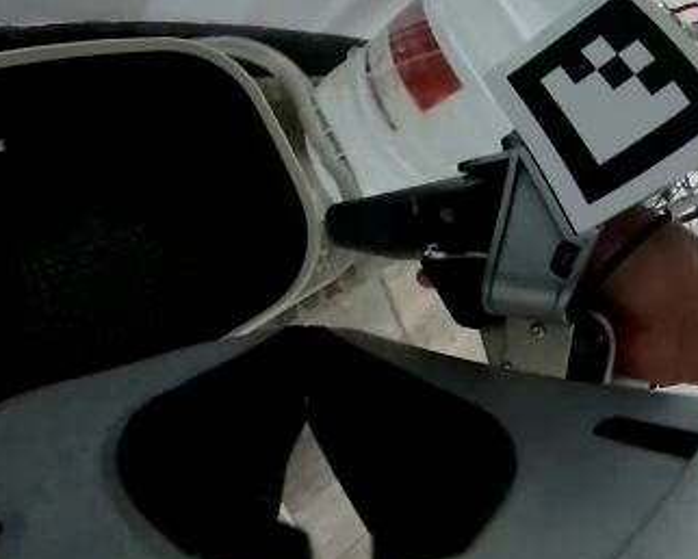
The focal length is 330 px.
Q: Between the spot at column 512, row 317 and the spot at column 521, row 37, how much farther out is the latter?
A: About 9.6 cm.
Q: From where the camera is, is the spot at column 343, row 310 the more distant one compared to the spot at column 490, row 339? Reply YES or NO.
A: YES.
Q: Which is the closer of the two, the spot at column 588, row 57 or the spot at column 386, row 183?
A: The spot at column 588, row 57.
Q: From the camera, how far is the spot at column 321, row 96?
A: About 38.2 cm.
